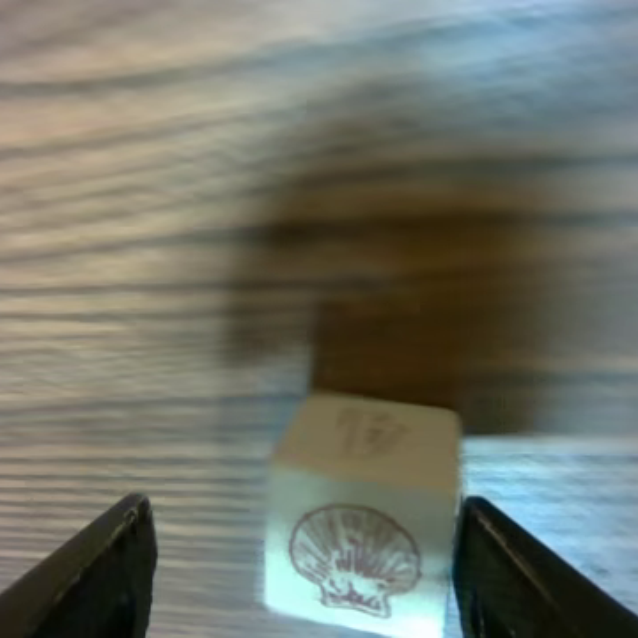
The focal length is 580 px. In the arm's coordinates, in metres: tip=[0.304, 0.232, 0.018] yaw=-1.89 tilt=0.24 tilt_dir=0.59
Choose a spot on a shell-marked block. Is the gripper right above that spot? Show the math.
Shell-marked block: pixel (364, 514)
Spot straight below the gripper: (300, 527)
Gap right in the picture ≈ 0.011 m
Gap up in the picture ≈ 0.006 m
Picture right, in the arm's axes = (cos(yaw), sin(yaw)) = (cos(-1.89), sin(-1.89)) = (-0.314, -0.949)
Picture up, in the arm's axes = (-sin(yaw), cos(yaw)) = (0.949, -0.314)
Move = gap right × picture right + gap up × picture up = 0.011 × (-0.314, -0.949) + 0.006 × (0.949, -0.314) = (0.002, -0.012) m
Goal = tip + move = (0.304, 0.232) + (0.002, -0.012) = (0.306, 0.220) m
Length of the move = √(0.002² + (-0.012)²) = 0.012 m
Lined up (within 0.02 m)? 0.012 < 0.02, so yes
